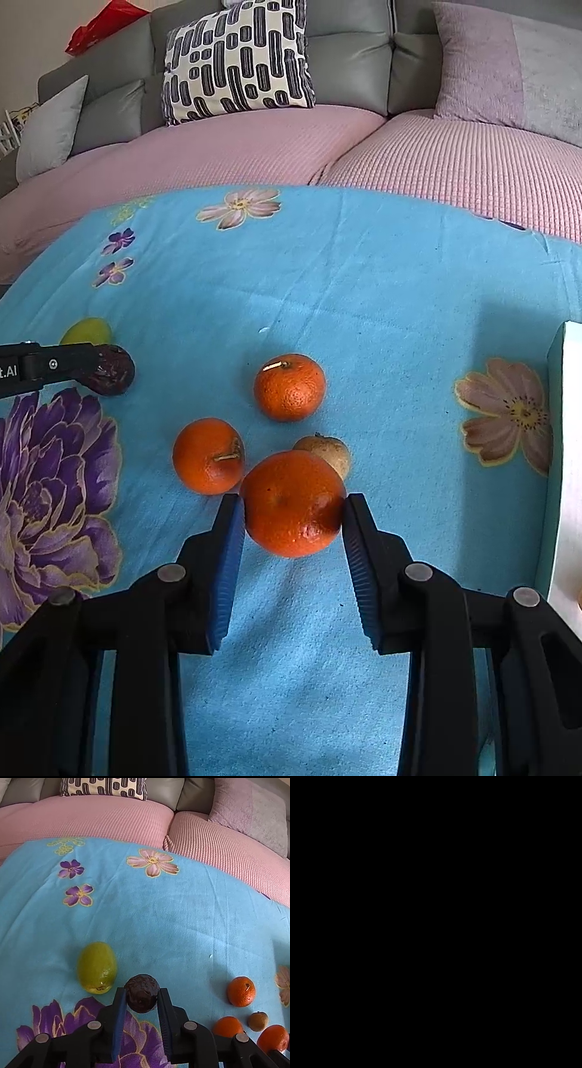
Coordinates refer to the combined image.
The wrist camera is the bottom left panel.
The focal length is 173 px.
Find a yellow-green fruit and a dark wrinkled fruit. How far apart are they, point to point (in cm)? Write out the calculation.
Yellow-green fruit: at (96, 967), depth ≈ 14.5 cm
Dark wrinkled fruit: at (141, 993), depth ≈ 12.9 cm
Gap across the image ≈ 4.3 cm
Depth gap = 14.5 − 12.9 = 1.6 cm
Distance = √(gap across the image² + depth gap²) = √(4.3² + 1.6²) = 4.6 cm
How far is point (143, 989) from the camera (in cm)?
13.1
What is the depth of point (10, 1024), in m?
0.12
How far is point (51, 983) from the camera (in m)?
0.15
